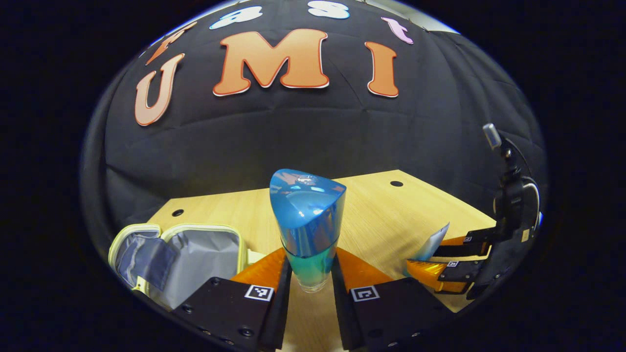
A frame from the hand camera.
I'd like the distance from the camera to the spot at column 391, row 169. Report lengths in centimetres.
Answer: 73.0 cm
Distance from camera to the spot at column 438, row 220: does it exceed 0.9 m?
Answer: no
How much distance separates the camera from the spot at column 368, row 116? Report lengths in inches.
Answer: 22.1 in
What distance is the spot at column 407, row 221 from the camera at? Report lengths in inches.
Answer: 15.0 in
